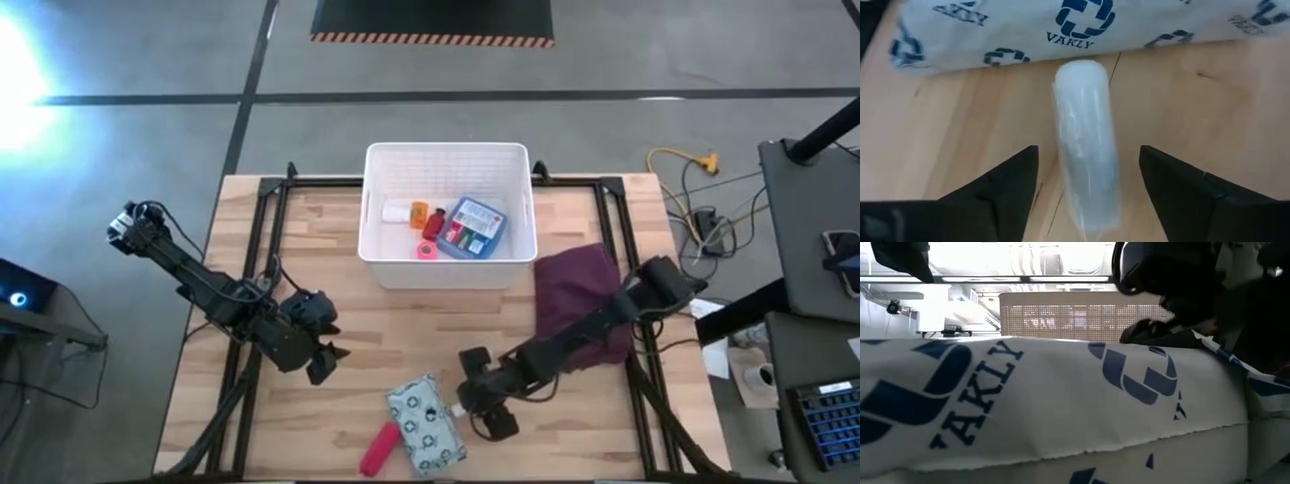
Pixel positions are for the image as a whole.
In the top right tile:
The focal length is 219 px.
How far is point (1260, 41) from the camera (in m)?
0.123
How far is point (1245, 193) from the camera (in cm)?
6.1
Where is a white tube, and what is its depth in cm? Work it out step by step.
Pixel: (1086, 134)
Edges: (1059, 154), (1116, 147)
Size in pixels = sqrt((1116 - 1059)^2 + (154 - 147)^2) = 57 px
Real size ≈ 3.0 cm
Depth = focal length * real size / size in pixels = 219 * 3.0 / 57 = 11.5 cm
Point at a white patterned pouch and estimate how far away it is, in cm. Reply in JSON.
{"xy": [1061, 27], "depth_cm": 9.2}
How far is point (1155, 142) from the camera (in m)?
0.122
